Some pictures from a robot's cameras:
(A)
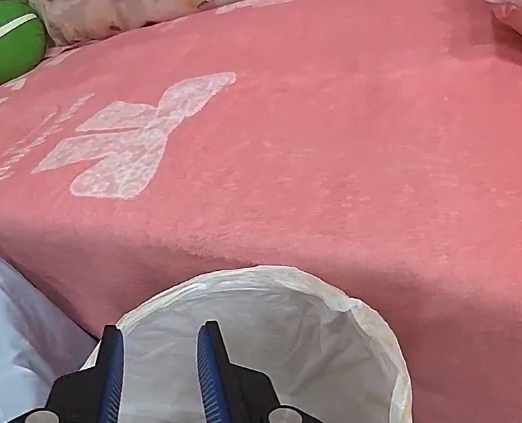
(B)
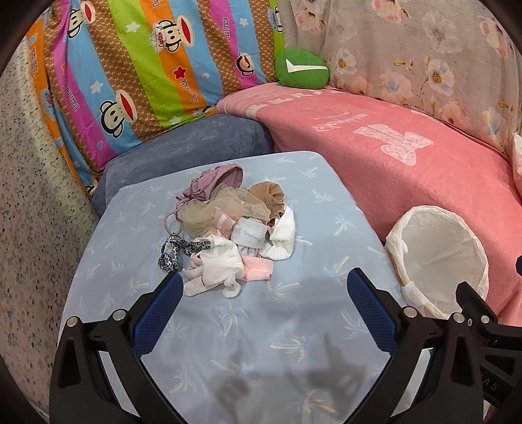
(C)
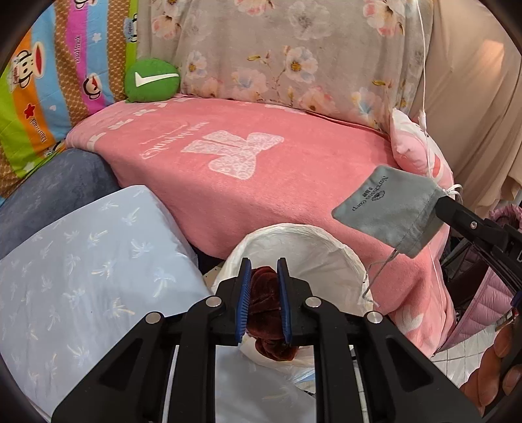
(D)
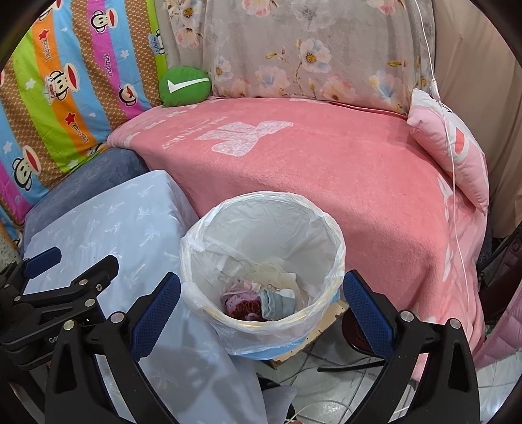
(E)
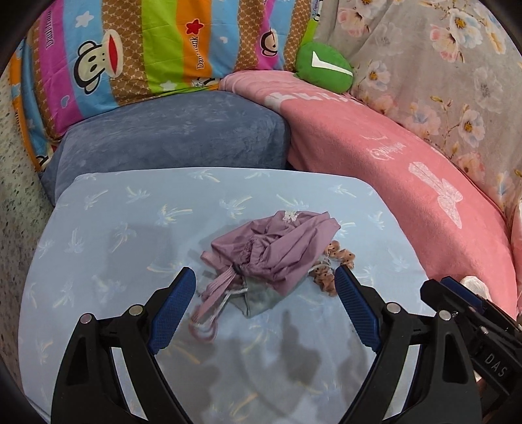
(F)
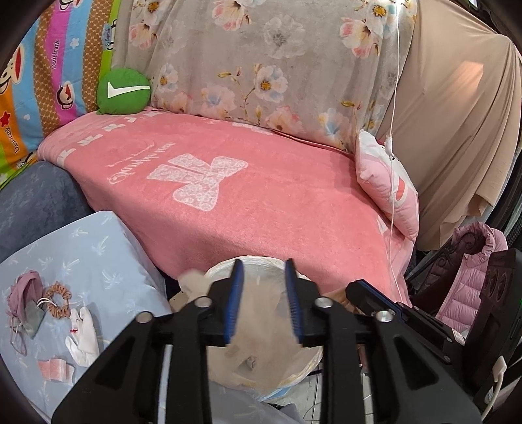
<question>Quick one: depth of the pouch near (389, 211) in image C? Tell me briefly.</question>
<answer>Approximately 14.0 centimetres.</answer>
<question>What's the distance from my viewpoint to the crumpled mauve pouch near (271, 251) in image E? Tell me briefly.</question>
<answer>Looks like 16.2 centimetres.</answer>
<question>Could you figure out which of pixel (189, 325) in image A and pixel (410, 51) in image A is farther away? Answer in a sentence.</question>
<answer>Pixel (410, 51) in image A is further away.</answer>
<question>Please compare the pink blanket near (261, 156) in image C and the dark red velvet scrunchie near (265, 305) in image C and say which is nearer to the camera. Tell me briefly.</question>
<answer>The dark red velvet scrunchie, it seems.</answer>
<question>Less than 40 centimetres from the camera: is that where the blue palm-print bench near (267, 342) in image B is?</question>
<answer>yes</answer>
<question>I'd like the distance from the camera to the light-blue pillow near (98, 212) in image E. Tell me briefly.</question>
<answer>23.4 centimetres.</answer>
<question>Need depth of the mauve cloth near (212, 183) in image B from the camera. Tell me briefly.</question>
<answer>33.8 centimetres from the camera.</answer>
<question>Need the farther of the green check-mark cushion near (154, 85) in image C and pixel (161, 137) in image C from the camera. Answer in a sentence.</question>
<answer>That's the green check-mark cushion near (154, 85) in image C.</answer>
